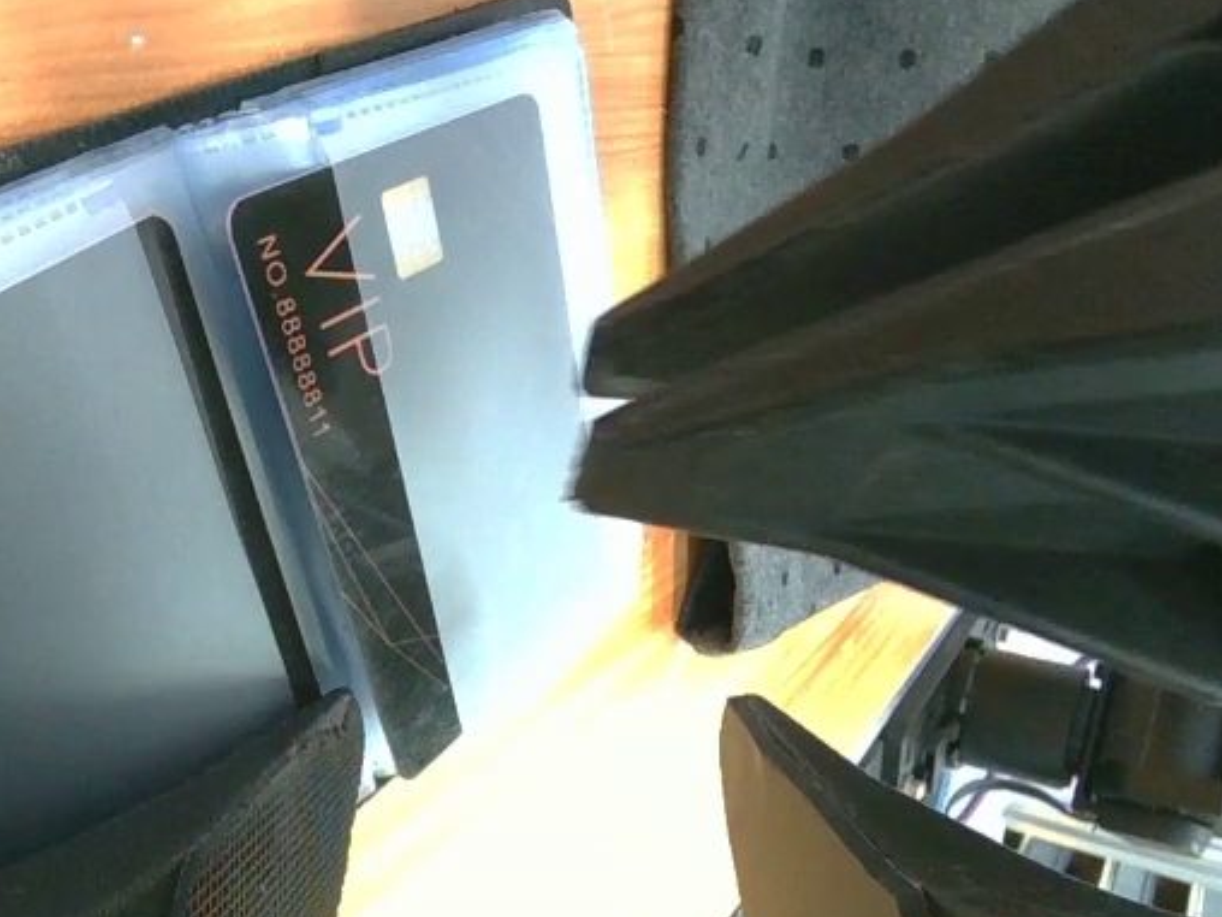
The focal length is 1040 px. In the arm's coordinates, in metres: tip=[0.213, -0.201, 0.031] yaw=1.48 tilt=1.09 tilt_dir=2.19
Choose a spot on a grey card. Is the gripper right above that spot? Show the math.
Grey card: at (3, 566)
Going straight down, the gripper lands at: (441, 677)
Offset right in the image ≈ -0.064 m
Offset up in the image ≈ 0.029 m
Image right, in the arm's axes = (cos(yaw), sin(yaw)) = (cos(1.48), sin(1.48)) = (0.091, 0.996)
Image up, in the arm's axes = (-sin(yaw), cos(yaw)) = (-0.996, 0.091)
Move = offset right · image right + offset up · image up = -0.064 · (0.091, 0.996) + 0.029 · (-0.996, 0.091) = (-0.035, -0.061) m
Target = tip + move = (0.213, -0.201) + (-0.035, -0.061) = (0.178, -0.262) m
Length of the move = √((-0.035)² + (-0.061)²) = 0.070 m
Lined up (within 0.02 m)? 0.070 ≥ 0.02, so no
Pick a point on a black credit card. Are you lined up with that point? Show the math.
Black credit card: at (424, 347)
Going straight down, the gripper lands at: (441, 677)
Offset right in the image ≈ -0.008 m
Offset up in the image ≈ 0.050 m
Image right, in the arm's axes = (cos(yaw), sin(yaw)) = (cos(1.48), sin(1.48)) = (0.091, 0.996)
Image up, in the arm's axes = (-sin(yaw), cos(yaw)) = (-0.996, 0.091)
Move = offset right · image right + offset up · image up = -0.008 · (0.091, 0.996) + 0.050 · (-0.996, 0.091) = (-0.051, -0.003) m
Target = tip + move = (0.213, -0.201) + (-0.051, -0.003) = (0.162, -0.204) m
Length of the move = √((-0.051)² + (-0.003)²) = 0.051 m
Lined up (within 0.02 m)? 0.051 ≥ 0.02, so no
